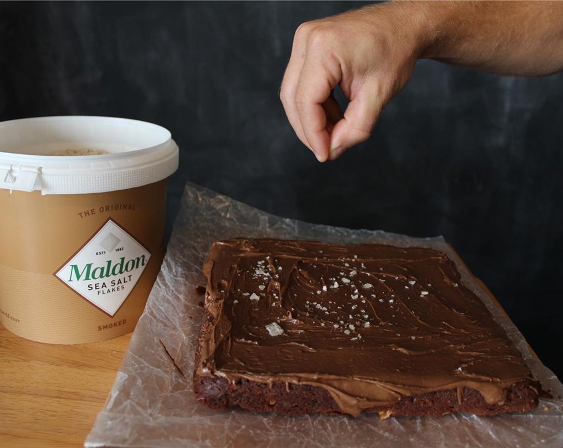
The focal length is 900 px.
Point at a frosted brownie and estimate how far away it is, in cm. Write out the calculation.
Location: (351, 335)
Edge pixels: (205, 312), (528, 369)
Apparent size = sqrt((528 - 205)**2 + (369 - 312)**2) = 328 px
Actual size ~ 19.5 cm
Distance = focal length * actual size / apparent size = 900 * 19.5 / 328 = 53.5 cm
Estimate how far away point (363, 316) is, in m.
0.556
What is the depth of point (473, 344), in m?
0.537
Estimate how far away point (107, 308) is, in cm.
57.8
